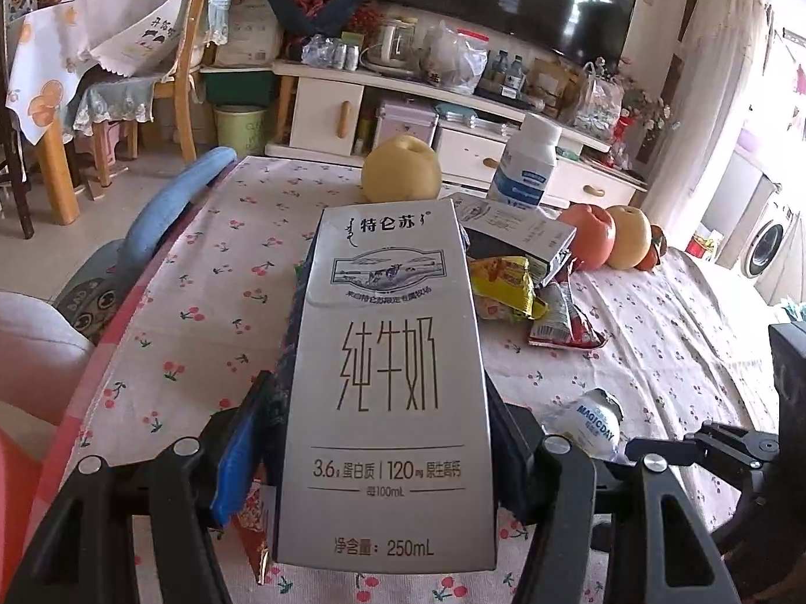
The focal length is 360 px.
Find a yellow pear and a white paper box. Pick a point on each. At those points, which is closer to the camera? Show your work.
Yellow pear: at (401, 170), depth ≈ 31.6 cm
White paper box: at (388, 431), depth ≈ 8.7 cm
Depths: 8.7 < 31.6
Answer: white paper box
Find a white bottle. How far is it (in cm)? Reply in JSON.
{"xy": [527, 162], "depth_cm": 30.3}
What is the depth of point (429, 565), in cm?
6.4
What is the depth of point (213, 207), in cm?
31.0
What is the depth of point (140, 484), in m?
0.062
